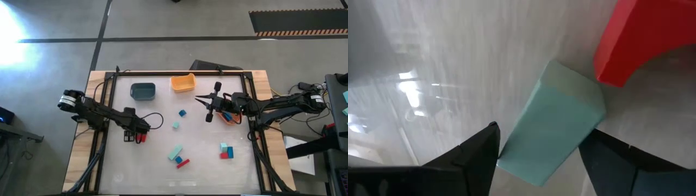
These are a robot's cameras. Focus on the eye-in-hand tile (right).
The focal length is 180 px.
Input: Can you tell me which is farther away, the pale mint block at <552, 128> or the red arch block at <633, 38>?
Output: the pale mint block
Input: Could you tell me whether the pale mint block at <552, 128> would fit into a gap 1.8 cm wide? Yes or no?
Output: no
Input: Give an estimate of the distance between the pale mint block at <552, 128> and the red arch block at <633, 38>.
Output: 4.5 cm
